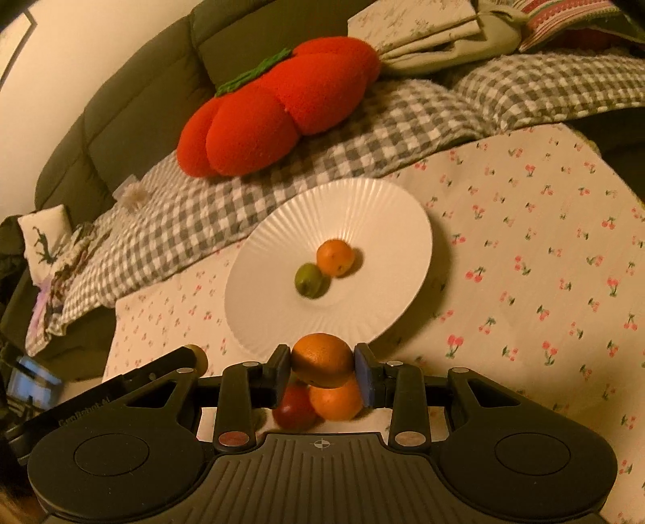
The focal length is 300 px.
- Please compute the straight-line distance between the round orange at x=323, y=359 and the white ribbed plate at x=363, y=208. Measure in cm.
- 20.5 centimeters
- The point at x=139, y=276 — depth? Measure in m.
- 0.463 meters
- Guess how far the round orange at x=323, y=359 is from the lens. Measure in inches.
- 5.1 inches
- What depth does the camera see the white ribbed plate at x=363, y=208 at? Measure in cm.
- 30.0 centimeters
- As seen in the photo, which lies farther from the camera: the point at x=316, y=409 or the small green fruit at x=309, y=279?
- the small green fruit at x=309, y=279
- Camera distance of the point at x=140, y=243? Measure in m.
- 0.461 meters
